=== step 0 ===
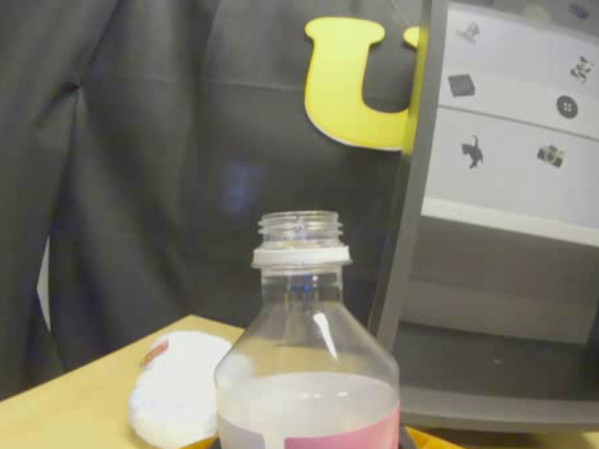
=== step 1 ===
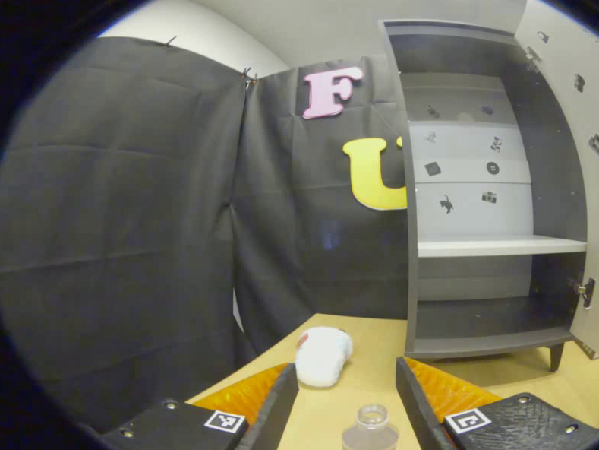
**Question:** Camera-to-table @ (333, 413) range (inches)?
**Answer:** 13.2 inches

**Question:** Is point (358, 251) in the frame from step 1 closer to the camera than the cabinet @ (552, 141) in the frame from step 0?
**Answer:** no

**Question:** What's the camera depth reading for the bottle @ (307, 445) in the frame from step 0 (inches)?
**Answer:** 3.9 inches

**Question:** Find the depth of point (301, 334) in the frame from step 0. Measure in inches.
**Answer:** 4.4 inches

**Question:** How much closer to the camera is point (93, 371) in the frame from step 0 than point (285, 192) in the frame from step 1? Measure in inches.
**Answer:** 19.1 inches

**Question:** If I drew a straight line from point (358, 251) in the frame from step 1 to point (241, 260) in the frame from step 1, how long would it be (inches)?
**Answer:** 21.4 inches

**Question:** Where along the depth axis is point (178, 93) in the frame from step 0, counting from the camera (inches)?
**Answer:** 36.1 inches

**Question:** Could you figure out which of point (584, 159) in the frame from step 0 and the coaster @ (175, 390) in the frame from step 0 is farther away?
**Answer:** point (584, 159) in the frame from step 0

